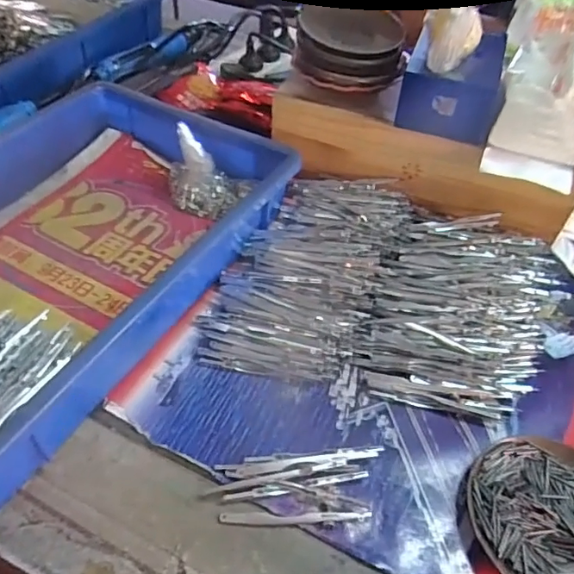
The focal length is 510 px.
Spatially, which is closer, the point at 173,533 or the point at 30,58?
the point at 173,533

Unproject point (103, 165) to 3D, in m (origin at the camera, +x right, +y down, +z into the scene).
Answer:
(-0.222, -0.148, 0.616)

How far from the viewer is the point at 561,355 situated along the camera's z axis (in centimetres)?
46.1

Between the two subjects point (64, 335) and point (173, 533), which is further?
point (64, 335)

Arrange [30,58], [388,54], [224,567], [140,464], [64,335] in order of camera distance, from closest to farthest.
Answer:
[224,567], [140,464], [64,335], [388,54], [30,58]

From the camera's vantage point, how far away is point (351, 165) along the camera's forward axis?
60.0 cm

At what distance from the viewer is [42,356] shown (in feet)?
1.335

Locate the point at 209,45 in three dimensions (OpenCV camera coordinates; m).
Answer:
(-0.128, -0.400, 0.839)

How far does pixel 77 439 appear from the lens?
384 mm

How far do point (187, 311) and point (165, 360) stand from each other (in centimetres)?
5.5

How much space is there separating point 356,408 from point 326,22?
428mm

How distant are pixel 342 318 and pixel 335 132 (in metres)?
0.238

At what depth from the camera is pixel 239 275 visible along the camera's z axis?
493 millimetres

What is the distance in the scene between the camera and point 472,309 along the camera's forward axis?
1.488ft

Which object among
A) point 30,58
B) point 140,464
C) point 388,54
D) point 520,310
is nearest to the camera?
point 140,464

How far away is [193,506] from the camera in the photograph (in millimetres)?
357

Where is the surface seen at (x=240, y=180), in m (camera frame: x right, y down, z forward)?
(-0.053, -0.122, 0.579)

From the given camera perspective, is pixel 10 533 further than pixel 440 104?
No

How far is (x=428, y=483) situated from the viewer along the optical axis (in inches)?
14.91

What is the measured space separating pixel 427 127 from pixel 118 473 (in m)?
0.427

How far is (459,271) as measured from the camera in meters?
0.494

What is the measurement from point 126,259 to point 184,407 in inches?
7.17

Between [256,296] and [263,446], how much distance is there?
14.0cm
